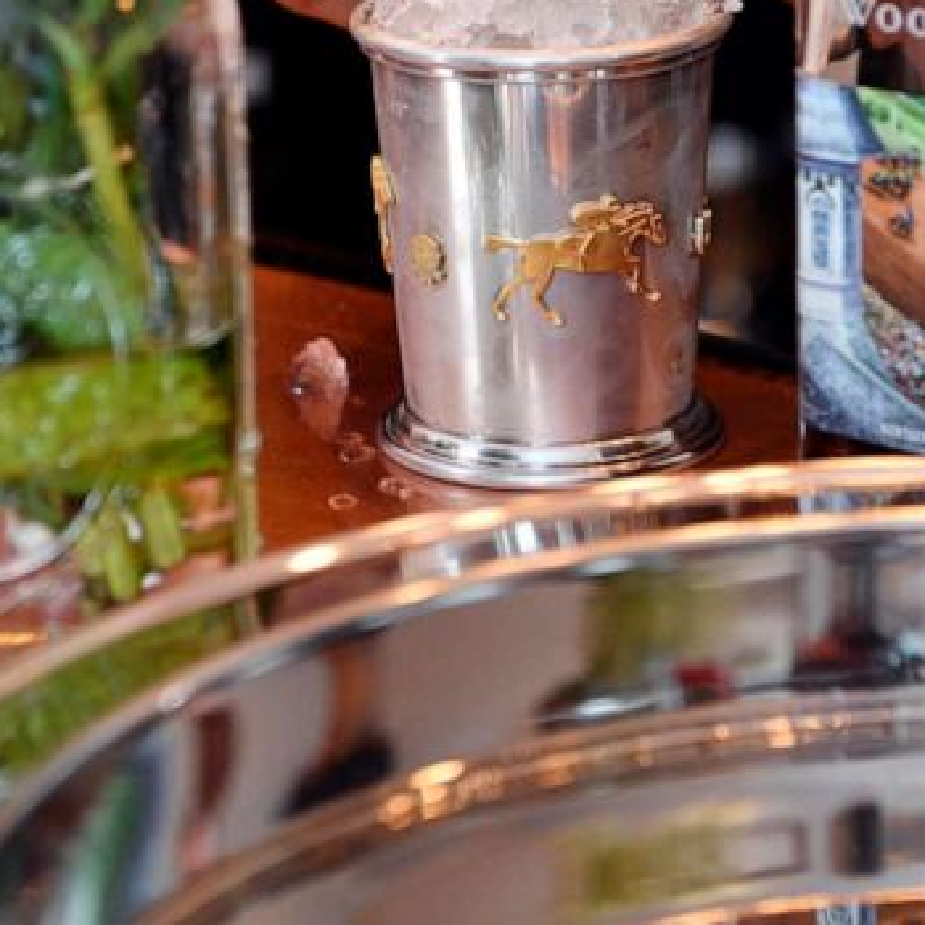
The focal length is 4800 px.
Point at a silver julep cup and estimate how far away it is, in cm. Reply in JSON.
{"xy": [548, 252], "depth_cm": 98.5}
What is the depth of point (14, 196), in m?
0.86
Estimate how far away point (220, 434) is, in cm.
89.3
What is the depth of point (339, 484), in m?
1.02
